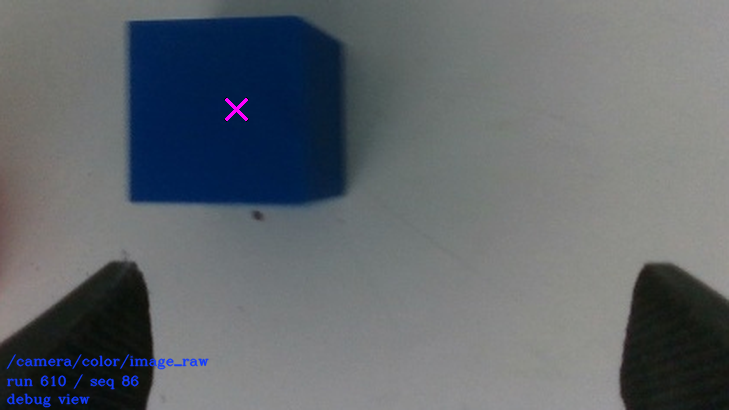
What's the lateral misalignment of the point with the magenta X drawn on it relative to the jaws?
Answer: left 0.034 m
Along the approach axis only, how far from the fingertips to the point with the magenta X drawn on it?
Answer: 0.092 m
